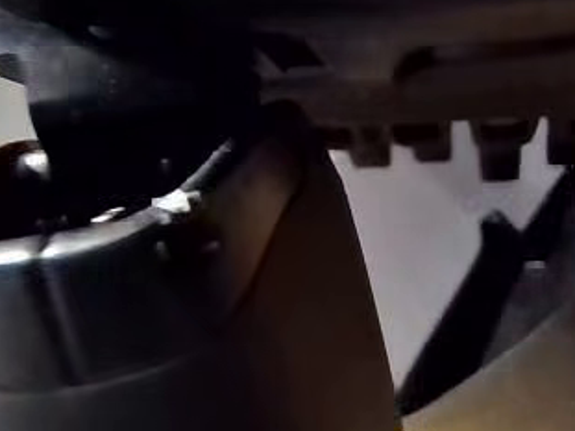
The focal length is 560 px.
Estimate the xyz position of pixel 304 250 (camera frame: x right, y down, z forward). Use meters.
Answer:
(0.002, 0.004, 0.066)

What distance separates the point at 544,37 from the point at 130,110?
0.154 feet

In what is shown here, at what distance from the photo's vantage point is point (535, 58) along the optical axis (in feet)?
0.199

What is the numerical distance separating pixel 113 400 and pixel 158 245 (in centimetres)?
1.6

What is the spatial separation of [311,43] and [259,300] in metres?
0.029

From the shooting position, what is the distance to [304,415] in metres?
0.064

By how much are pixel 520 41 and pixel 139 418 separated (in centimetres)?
5.5

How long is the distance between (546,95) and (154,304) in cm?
5.2

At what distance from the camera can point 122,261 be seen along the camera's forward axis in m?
0.054

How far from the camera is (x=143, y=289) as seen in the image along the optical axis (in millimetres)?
55

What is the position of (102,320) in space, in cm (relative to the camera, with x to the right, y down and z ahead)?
(-1.6, 1.0, 5.5)

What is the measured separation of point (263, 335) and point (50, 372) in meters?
0.019

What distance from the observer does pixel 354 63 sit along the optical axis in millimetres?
66

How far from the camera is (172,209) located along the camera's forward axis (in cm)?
5.4

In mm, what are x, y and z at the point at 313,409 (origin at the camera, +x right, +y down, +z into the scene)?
(3, 22, 66)

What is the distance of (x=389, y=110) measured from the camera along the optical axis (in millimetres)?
76

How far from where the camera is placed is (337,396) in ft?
0.229

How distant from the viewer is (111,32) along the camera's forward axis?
0.067 metres
